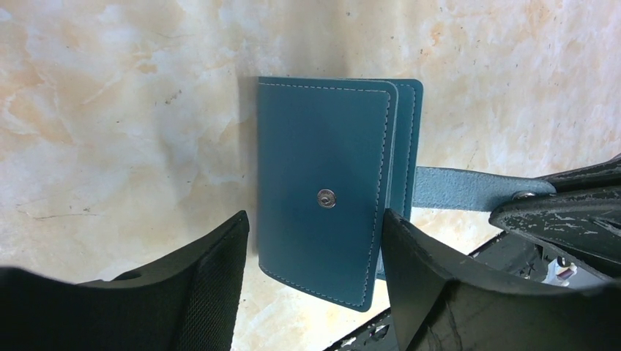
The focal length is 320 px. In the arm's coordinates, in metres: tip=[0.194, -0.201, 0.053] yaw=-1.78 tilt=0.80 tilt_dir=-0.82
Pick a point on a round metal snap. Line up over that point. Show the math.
Round metal snap: at (326, 197)
Where the gripper would land: (315, 216)
Gap right in the image ~ 0.002 m
Gap up in the image ~ 0.011 m
Image right, in the arm's axes = (cos(yaw), sin(yaw)) = (cos(-1.78), sin(-1.78)) = (-0.208, -0.978)
Image up, in the arm's axes = (-sin(yaw), cos(yaw)) = (0.978, -0.208)
Move = gap right * image right + gap up * image up = 0.002 * (-0.208, -0.978) + 0.011 * (0.978, -0.208) = (0.010, -0.004) m
New position = tip + move = (0.194, -0.201) + (0.010, -0.004) = (0.204, -0.205) m
Distance to move = sqrt(0.010**2 + (-0.004)**2) = 0.011 m
Lined up before moving (within 0.02 m)? 0.011 < 0.02, so yes
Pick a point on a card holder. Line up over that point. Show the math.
Card holder: at (339, 124)
Where the gripper would land: (315, 216)
Gap right in the image ~ 0.005 m
Gap up in the image ~ 0.043 m
Image right, in the arm's axes = (cos(yaw), sin(yaw)) = (cos(-1.78), sin(-1.78)) = (-0.208, -0.978)
Image up, in the arm's axes = (-sin(yaw), cos(yaw)) = (0.978, -0.208)
Move = gap right * image right + gap up * image up = 0.005 * (-0.208, -0.978) + 0.043 * (0.978, -0.208) = (0.041, -0.014) m
New position = tip + move = (0.194, -0.201) + (0.041, -0.014) = (0.235, -0.215) m
Distance to move = sqrt(0.041**2 + (-0.014)**2) = 0.043 m
Lined up before moving (within 0.02 m)? 0.043 >= 0.02, so no
